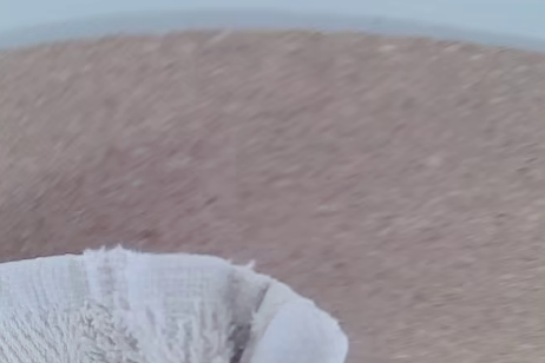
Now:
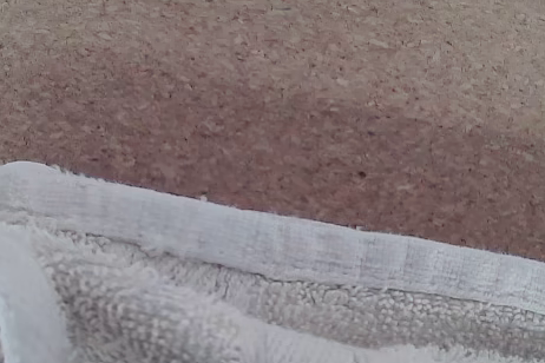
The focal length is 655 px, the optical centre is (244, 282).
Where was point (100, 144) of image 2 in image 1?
out of view
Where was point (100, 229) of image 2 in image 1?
out of view
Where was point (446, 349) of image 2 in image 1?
out of view
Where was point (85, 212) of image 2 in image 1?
out of view
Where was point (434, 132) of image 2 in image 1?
out of view
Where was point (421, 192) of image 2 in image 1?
out of view
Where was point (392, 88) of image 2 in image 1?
out of view
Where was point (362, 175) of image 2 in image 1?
out of view
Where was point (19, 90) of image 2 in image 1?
out of view
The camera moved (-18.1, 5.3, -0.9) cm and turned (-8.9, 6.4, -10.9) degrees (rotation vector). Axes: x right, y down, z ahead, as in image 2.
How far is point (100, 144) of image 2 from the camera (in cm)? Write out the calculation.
Same point in image 1: out of view, so can't triangulate
Estimated depth ~ 12.5 cm
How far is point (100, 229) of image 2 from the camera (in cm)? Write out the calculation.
Same point in image 1: out of view, so can't triangulate
Estimated depth ~ 11.4 cm
